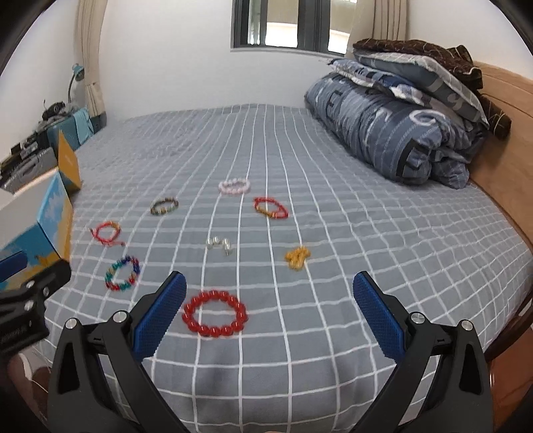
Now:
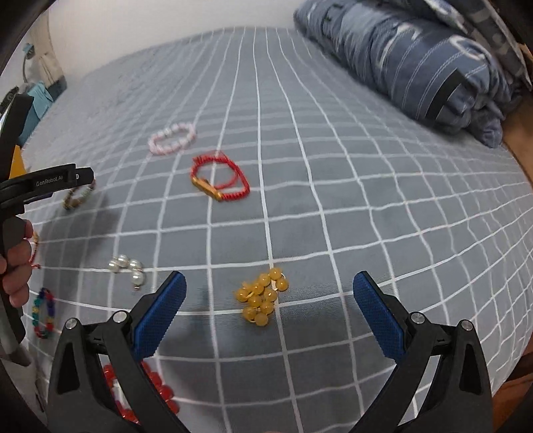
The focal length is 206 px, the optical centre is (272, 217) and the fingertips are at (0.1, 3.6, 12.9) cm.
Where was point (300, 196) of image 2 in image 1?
[314, 218]
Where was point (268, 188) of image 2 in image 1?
[297, 215]
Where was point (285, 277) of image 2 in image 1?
[308, 250]
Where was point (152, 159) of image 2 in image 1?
[223, 195]
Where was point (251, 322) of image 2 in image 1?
[293, 267]
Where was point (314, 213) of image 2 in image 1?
[321, 226]
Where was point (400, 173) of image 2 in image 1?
[369, 208]
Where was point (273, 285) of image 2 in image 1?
[302, 254]
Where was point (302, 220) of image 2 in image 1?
[315, 229]
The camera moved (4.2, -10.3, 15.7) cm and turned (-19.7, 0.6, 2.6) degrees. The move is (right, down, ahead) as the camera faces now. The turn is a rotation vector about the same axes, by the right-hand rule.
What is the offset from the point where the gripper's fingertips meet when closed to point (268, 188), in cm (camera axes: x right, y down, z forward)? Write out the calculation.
In image 1: (297, 215)
Lens distortion: small
Without the rotation = (297, 215) rotated by (19.7, -0.6, -2.6) degrees = (295, 140)
Parallax in y = 140 − 188 = -48 px
Pixels from centre = 140 − 217 = -77 px
Depth = (focal length × move down − pixels from centre × move ahead) ÷ parallax = (206 × (-10.3) − (-77) × 15.7) ÷ (-48) = (-2121.8 − (-1208.9)) ÷ (-48) = -912.9 ÷ (-48) = 19.0 cm
Right of the camera = (x − centre x) × depth ÷ focal length = (268 − 272) × 19.0 ÷ 206 = -0.4 cm
Down from the camera = (y − centre y) × depth ÷ focal length = (188 − 217) × 19.0 ÷ 206 = -2.7 cm
From the fingertips = (right, down, depth) − fingertips = (-0.4, -2.7, 19.0) − (0.1, 3.6, 12.9) = (-0.5, -6.3, 6.1) cm
If I closed now, would that point be between the fingertips? no
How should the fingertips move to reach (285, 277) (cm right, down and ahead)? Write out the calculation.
In image 1: (308, 250)
Lens distortion: small
Without the rotation = (308, 250) rotated by (19.7, -0.6, -2.6) degrees = (306, 177)
Parallax in y = 177 − 277 = -100 px
Pixels from centre = 177 − 217 = -40 px
Depth = (focal length × move down − pixels from centre × move ahead) ÷ parallax = (206 × (-10.3) − (-40) × 15.7) ÷ (-100) = (-2121.8 − (-628)) ÷ (-100) = -1493.8 ÷ (-100) = 14.9 cm
Right of the camera ≈ 1.0 cm
Down from the camera ≈ 4.5 cm
From the fingertips = (right, down, depth) − fingertips = (1.0, 4.5, 14.9) − (0.1, 3.6, 12.9) = (0.9, 0.9, 2.0) cm
If I closed now, would that point be between the fingertips? no
